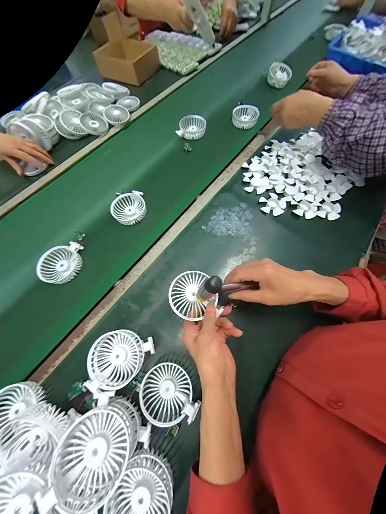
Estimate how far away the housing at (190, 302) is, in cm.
33.2
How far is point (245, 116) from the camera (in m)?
0.583
